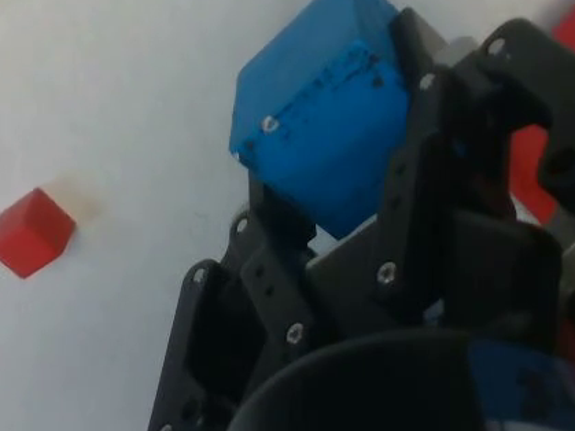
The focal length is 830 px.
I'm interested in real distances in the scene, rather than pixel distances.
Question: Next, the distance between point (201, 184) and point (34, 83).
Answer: 3.7 inches.

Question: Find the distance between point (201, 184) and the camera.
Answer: 16.6 inches.

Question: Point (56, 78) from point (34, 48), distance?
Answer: 0.7 inches.

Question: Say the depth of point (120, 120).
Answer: 15.8 inches.

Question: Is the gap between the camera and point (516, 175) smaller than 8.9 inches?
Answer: No.

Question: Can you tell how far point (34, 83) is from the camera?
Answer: 15.4 inches.

